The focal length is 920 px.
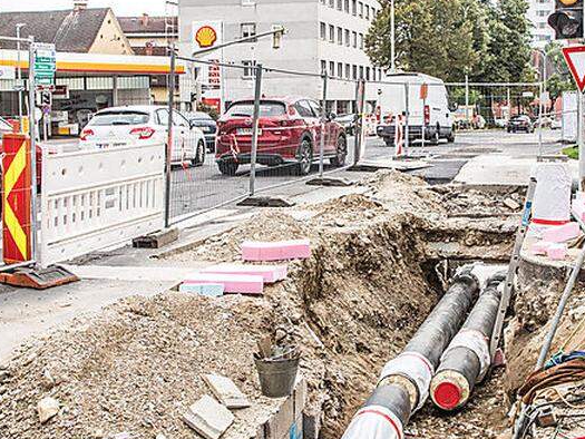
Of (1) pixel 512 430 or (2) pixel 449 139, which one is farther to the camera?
(2) pixel 449 139

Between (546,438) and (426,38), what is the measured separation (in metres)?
50.5

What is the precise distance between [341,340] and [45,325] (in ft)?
11.8

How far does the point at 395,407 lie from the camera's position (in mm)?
8007

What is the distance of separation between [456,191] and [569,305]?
937 cm

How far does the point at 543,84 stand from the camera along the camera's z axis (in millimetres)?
20126

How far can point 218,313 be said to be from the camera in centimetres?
768

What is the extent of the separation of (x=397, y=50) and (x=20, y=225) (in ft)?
159

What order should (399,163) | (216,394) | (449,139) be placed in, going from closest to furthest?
(216,394), (399,163), (449,139)

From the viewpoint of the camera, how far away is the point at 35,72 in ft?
28.8

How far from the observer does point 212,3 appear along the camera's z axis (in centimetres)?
6762

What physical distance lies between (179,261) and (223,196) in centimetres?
431

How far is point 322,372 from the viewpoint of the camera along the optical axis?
27.4 feet

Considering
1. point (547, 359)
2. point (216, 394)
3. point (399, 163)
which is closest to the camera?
point (216, 394)

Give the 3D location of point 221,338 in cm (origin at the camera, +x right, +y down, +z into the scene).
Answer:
(-54, 91, 731)

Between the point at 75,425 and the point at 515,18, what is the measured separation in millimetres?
69438

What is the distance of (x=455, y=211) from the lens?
16568 millimetres

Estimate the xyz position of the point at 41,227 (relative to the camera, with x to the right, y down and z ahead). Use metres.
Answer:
(-2.23, 0.06, 8.68)

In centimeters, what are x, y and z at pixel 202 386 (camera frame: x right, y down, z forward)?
(-60, 113, 653)

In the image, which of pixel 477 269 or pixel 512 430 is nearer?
pixel 512 430

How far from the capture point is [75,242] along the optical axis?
9.10m

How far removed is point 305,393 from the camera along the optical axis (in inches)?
294

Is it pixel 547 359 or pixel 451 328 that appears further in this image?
pixel 451 328
